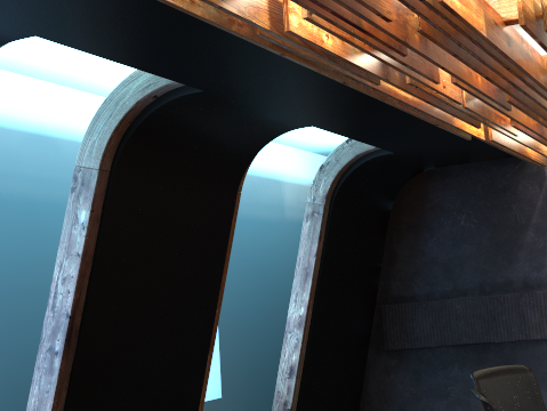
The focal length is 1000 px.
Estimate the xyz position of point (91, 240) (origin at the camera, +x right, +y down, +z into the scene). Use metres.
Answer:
(-1.06, 0.19, 6.10)

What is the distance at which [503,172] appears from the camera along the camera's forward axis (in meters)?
9.94

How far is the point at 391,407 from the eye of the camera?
1033 cm

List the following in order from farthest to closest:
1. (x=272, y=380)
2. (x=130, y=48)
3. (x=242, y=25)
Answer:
1. (x=272, y=380)
2. (x=130, y=48)
3. (x=242, y=25)

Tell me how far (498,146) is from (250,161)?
2.14m

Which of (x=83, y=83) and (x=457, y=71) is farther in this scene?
(x=83, y=83)

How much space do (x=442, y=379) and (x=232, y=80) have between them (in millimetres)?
5401

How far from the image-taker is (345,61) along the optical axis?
16.0 ft

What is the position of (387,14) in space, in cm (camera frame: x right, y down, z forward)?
(48, -81, 418)

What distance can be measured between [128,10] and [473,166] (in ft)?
21.0

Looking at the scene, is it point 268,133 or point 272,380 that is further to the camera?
point 272,380

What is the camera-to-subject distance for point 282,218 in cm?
1094

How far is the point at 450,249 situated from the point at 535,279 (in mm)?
898

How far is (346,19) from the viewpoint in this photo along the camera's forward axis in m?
4.15

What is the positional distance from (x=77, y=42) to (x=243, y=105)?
182 centimetres

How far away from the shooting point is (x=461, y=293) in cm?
1006

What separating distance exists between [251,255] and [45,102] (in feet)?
10.8

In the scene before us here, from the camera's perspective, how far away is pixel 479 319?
32.6ft

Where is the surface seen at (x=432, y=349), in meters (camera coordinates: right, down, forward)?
(1.59, 1.43, 10.17)

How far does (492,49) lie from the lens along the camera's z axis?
4.98 metres

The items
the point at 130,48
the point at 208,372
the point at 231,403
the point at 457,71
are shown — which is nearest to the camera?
the point at 130,48

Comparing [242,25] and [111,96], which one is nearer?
[242,25]

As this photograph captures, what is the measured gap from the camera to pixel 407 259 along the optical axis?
10.3 meters
